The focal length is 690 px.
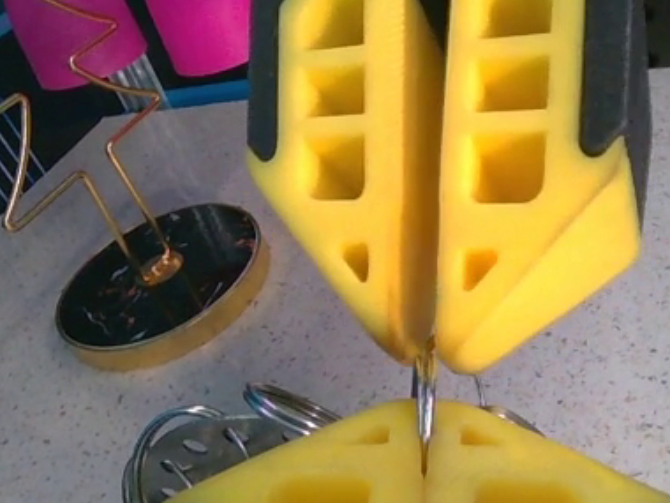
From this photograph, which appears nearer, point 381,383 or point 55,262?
point 381,383

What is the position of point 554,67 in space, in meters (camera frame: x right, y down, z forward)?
(0.029, -0.025, 0.088)

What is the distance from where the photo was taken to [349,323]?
443mm

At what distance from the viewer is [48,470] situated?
1.414 ft

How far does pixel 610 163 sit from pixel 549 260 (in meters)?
0.015

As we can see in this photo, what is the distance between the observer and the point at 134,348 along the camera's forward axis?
0.463 metres

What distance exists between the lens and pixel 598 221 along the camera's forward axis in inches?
3.51

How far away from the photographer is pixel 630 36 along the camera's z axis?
8.4 cm

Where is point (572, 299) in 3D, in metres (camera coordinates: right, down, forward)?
(0.035, 0.007, 0.100)

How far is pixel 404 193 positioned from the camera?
0.326 ft

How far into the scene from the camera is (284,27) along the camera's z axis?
0.109m

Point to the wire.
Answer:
[425, 394]

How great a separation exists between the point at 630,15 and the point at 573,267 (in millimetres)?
35

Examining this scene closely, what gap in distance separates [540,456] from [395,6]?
6.6 centimetres

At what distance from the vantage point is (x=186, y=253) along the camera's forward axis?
52.6 cm

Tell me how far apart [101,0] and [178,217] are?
0.568 feet

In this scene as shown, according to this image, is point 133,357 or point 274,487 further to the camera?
point 133,357

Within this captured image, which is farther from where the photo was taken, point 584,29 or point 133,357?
point 133,357
